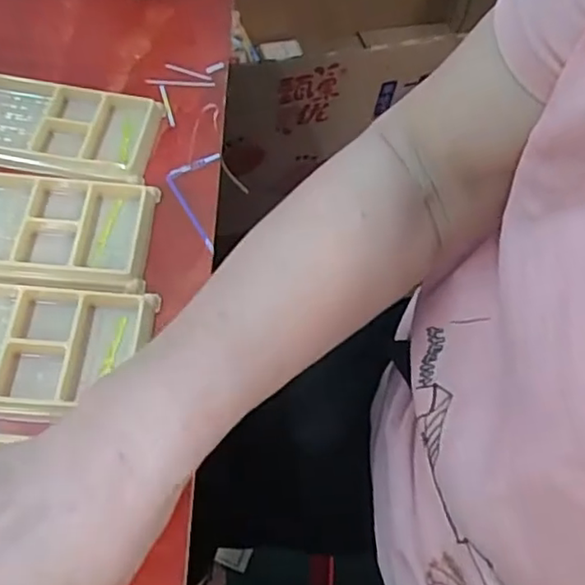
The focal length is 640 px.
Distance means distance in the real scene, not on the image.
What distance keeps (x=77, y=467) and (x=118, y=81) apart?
335 mm

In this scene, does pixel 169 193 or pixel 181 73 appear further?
pixel 181 73

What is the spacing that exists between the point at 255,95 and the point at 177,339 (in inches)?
18.91

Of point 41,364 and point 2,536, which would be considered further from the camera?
point 41,364

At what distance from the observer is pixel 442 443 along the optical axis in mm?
318

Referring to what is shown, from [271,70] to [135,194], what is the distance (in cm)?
31.2

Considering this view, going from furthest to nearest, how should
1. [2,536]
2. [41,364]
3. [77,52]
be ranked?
[77,52] → [41,364] → [2,536]

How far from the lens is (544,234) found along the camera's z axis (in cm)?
26.2

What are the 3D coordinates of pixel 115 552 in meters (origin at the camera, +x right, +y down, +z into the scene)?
(-0.060, 0.088, 0.225)

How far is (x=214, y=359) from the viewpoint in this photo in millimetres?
257

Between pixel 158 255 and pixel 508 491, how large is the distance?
0.239 m

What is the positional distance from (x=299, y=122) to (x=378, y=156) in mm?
446

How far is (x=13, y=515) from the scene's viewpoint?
22.3 centimetres

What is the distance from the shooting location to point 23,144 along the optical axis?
427mm

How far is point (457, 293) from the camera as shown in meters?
0.365

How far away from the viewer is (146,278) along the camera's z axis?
0.382 m

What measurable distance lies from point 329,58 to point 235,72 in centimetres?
10.5

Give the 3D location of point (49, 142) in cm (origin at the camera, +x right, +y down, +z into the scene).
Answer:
(-16.7, -10.3, 42.7)

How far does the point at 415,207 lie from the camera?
0.316 metres

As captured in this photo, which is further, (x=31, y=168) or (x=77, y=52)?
(x=77, y=52)

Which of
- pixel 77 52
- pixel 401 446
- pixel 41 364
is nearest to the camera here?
pixel 41 364

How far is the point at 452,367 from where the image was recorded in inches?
13.56

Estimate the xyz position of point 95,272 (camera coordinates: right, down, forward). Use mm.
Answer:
(-115, -12, 370)
